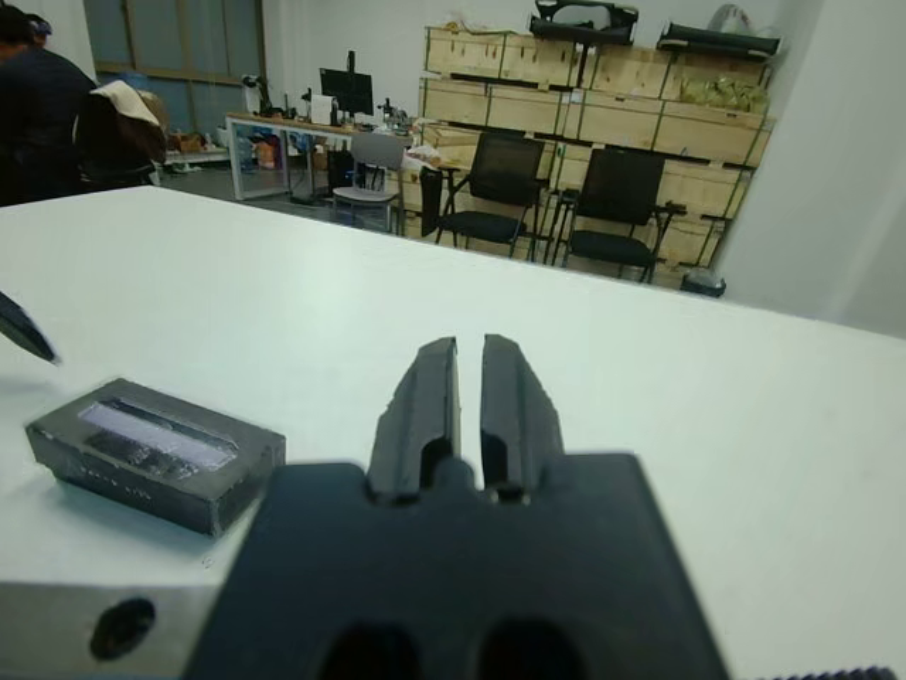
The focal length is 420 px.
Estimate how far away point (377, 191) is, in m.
2.757
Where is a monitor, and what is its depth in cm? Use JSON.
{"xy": [350, 88], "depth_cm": 355.4}
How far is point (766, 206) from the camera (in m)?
2.193
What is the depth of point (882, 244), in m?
2.019
